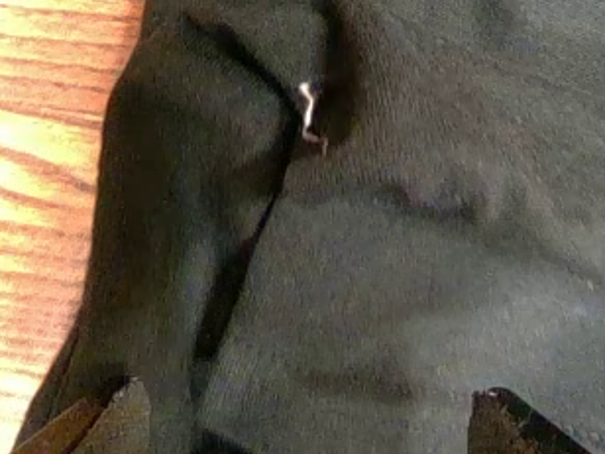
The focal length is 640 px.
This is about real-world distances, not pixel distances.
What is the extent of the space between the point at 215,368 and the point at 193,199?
0.123 ft

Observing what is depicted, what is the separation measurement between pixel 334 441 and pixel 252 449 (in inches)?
0.73

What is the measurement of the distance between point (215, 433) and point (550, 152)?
9.6 cm

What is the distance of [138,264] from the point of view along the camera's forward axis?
0.131 m

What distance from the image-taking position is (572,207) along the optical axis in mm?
137

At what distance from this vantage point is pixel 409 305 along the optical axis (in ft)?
0.459

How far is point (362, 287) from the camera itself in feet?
0.455

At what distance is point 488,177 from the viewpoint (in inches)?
5.20

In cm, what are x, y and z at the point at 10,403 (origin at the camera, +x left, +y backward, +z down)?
(6.4, -14.2, 3.8)

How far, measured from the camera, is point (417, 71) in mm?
130

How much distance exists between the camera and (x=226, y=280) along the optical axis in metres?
0.138

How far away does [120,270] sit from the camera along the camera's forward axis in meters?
0.131

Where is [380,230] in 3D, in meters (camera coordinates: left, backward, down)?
(-0.017, -0.138, 0.001)

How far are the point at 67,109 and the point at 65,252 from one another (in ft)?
0.099

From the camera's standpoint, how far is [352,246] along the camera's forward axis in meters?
0.138

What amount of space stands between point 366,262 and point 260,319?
0.026 m

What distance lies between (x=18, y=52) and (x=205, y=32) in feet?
0.124

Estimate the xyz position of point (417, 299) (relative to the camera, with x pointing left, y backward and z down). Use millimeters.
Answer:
(-25, -140, 16)
